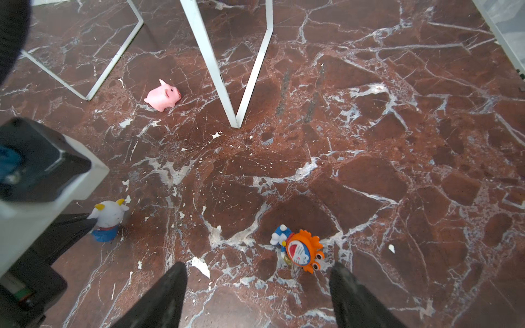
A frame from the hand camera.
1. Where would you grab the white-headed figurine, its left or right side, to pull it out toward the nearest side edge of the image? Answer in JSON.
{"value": "left"}
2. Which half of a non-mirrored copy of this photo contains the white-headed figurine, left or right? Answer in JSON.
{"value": "left"}
